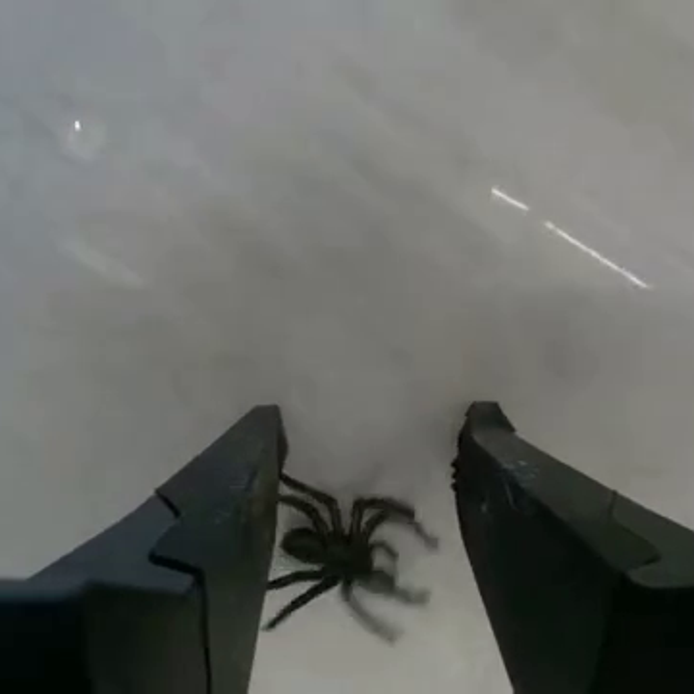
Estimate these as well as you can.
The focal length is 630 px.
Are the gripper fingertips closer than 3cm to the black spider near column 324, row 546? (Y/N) Y
